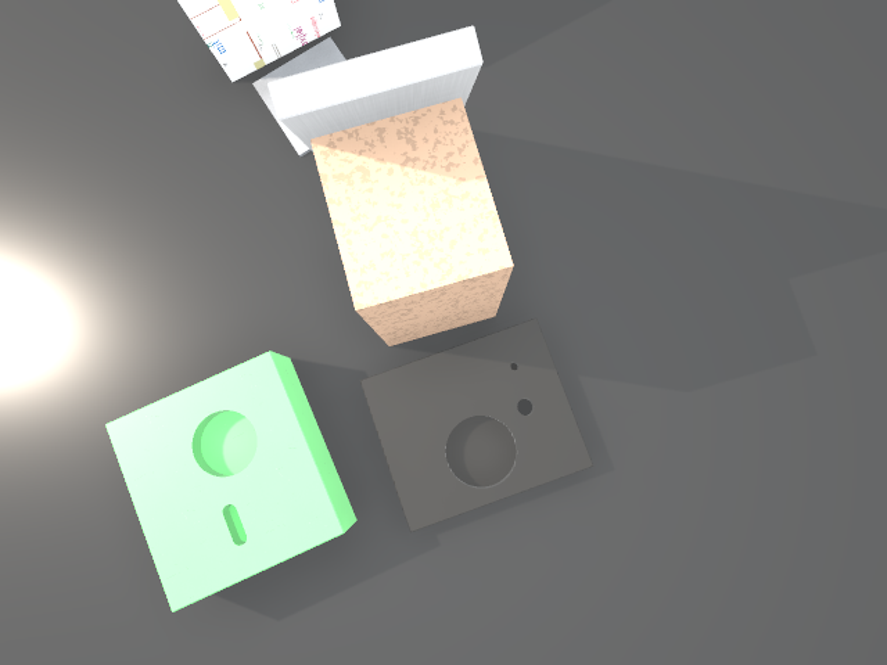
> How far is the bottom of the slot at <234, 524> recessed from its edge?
Roughly 0.9 centimeters.
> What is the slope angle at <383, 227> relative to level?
Roughly 0°.
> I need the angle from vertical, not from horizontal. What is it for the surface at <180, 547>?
Roughly 90°.
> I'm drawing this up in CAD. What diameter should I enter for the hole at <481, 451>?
Roughly 3.8 centimeters.
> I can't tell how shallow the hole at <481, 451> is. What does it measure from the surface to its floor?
Roughly 0.8 centimeters.
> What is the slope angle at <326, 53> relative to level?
Roughly 0°.
